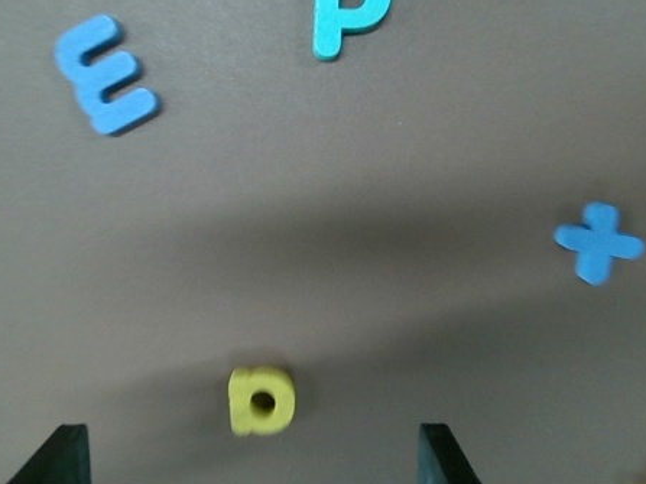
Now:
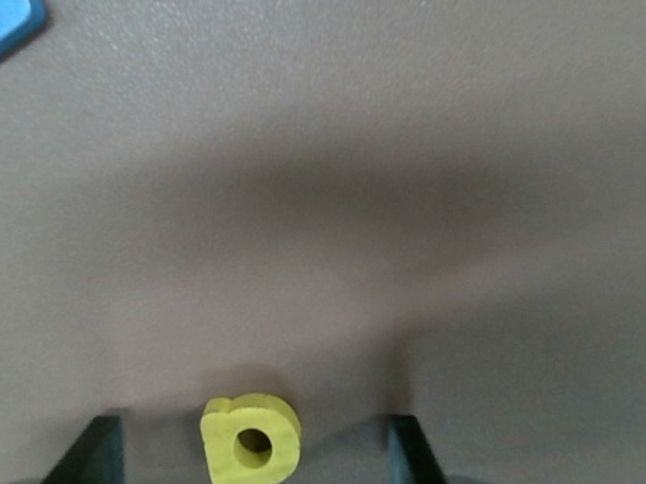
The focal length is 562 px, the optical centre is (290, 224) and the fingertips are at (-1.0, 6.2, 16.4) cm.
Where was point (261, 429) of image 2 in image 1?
[269, 392]
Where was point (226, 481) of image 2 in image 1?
[241, 428]
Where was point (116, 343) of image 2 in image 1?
[174, 325]
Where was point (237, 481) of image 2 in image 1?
[249, 428]
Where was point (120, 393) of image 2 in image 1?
[172, 361]
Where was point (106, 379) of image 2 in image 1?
[163, 350]
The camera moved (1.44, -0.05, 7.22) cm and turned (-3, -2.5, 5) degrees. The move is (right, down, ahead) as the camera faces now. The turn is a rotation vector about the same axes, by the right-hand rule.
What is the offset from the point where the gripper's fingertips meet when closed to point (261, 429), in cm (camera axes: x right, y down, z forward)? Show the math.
Match in image 1: (269, 392)
Lens distortion: small
Without the rotation = (269, 392) rotated by (3, 2.5, -5) degrees = (307, 361)
Parallax in y = 361 − 429 = -68 px
Pixels from centre = 361 − 224 = 137 px
Depth = (focal length × move down − pixels from centre × move ahead) ÷ parallax = (562 × (-0.05) − 137 × 7.22) ÷ (-68) = (-28.1 − 989.14) ÷ (-68) = -1017.24 ÷ (-68) = 15.0 cm
Right of the camera = (x − centre x) × depth ÷ focal length = (261 − 290) × 15.0 ÷ 562 = -0.8 cm
Down from the camera = (y − centre y) × depth ÷ focal length = (429 − 224) × 15.0 ÷ 562 = 5.5 cm
From the fingertips = (right, down, depth) − fingertips = (-0.8, 5.5, 15.0) − (-1.0, 6.2, 16.4) = (0.2, -0.7, -1.4) cm
Would the fingertips close on that exact spot? yes
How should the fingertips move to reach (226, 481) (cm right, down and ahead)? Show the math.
Match in image 1: (241, 428)
Lens distortion: small
Without the rotation = (241, 428) rotated by (3, 2.5, -5) degrees = (283, 397)
Parallax in y = 397 − 481 = -84 px
Pixels from centre = 397 − 224 = 173 px
Depth = (focal length × move down − pixels from centre × move ahead) ÷ parallax = (562 × (-0.05) − 173 × 7.22) ÷ (-84) = (-28.1 − 1249.06) ÷ (-84) = -1277.16 ÷ (-84) = 15.2 cm
Right of the camera = (x − centre x) × depth ÷ focal length = (226 − 290) × 15.2 ÷ 562 = -1.7 cm
Down from the camera = (y − centre y) × depth ÷ focal length = (481 − 224) × 15.2 ÷ 562 = 7.0 cm
From the fingertips = (right, down, depth) − fingertips = (-1.7, 7.0, 15.2) − (-1.0, 6.2, 16.4) = (-0.7, 0.8, -1.2) cm
Would the fingertips close on that exact spot? yes
